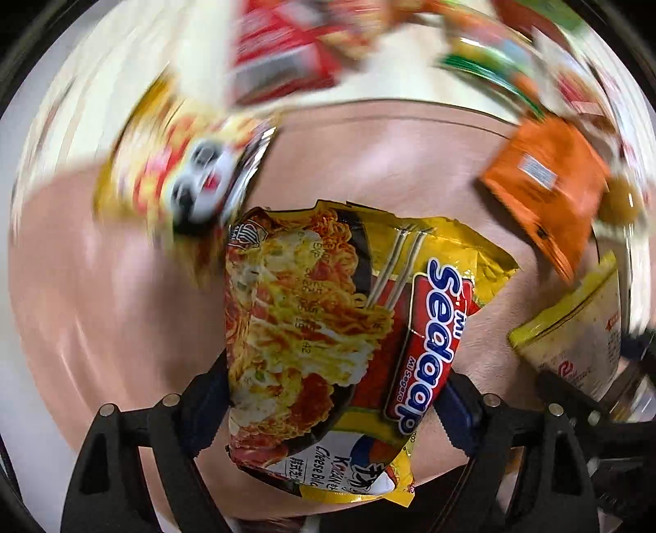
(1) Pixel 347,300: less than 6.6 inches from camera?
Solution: Yes
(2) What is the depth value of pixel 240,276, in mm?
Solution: 91
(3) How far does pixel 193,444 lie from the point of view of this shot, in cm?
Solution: 6.0
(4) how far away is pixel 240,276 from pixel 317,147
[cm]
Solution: 7.5
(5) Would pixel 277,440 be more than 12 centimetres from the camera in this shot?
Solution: No
